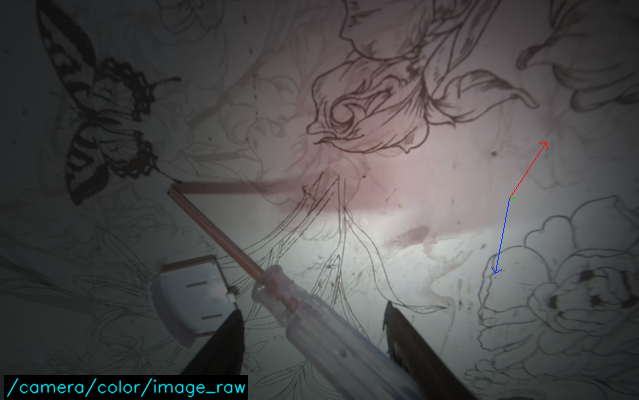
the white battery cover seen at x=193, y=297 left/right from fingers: left 7.1 centimeters
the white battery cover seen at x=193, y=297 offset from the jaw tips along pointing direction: 3.5 centimeters
